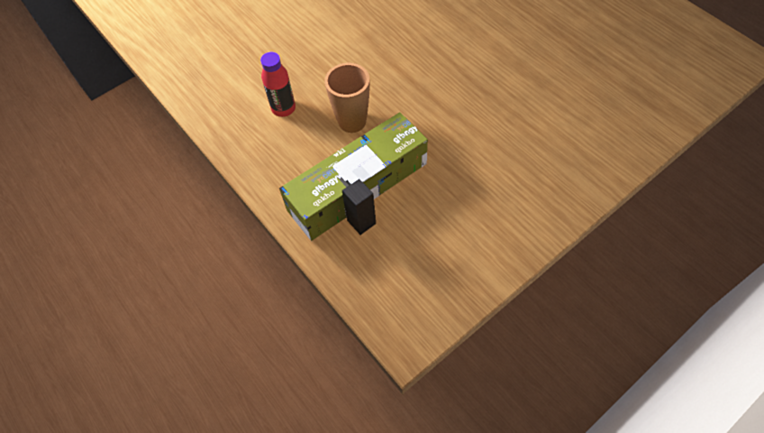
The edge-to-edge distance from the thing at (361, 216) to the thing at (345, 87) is 139 mm.
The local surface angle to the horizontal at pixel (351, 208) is 89°.
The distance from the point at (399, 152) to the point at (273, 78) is 238 mm.
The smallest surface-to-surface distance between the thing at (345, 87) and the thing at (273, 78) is 70 mm.
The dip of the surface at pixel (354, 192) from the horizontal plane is 0°.
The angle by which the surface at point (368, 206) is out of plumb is 0°.
